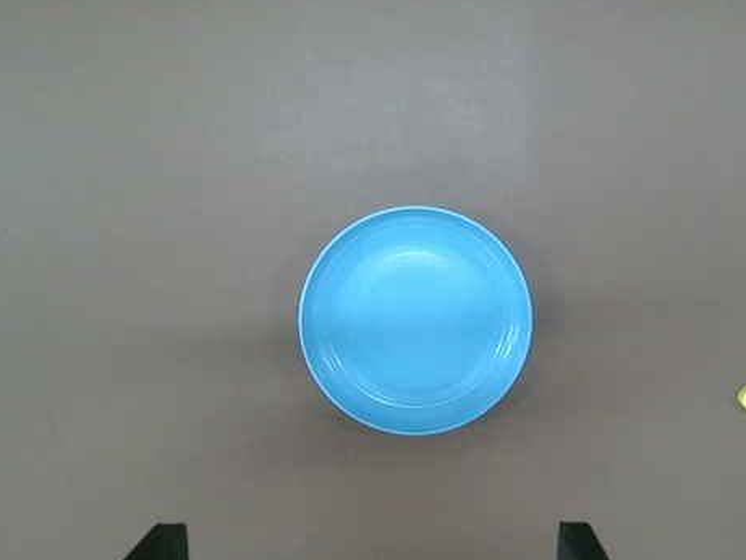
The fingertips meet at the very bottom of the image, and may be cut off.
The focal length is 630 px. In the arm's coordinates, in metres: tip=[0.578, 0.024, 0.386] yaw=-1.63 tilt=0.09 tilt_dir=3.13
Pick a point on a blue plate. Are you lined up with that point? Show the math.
Blue plate: at (415, 316)
Going straight down, the gripper lands at: (400, 291)
Error right in the image ≈ 0.012 m
Error up in the image ≈ -0.022 m
Image right, in the arm's axes = (cos(yaw), sin(yaw)) = (cos(-1.63), sin(-1.63)) = (-0.059, -0.998)
Image up, in the arm's axes = (-sin(yaw), cos(yaw)) = (0.998, -0.059)
Move = error right × image right + error up × image up = 0.012 × (-0.059, -0.998) + (-0.022) × (0.998, -0.059) = (-0.023, -0.011) m
New position = tip + move = (0.578, 0.024) + (-0.023, -0.011) = (0.555, 0.013) m
Distance to move = √((-0.023)² + (-0.011)²) = 0.025 m
Lined up (within 0.02 m)? 0.025 ≥ 0.02, so no
